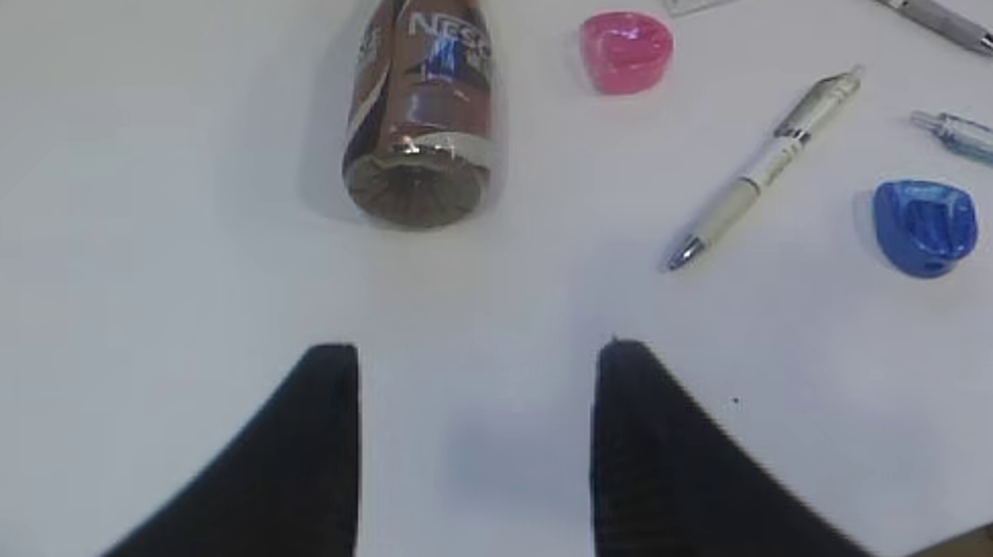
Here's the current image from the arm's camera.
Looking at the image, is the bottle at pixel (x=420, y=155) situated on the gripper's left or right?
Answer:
left
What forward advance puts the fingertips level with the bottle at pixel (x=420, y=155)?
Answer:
9.7 in
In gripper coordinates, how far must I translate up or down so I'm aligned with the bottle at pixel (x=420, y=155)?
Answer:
2.4 in down
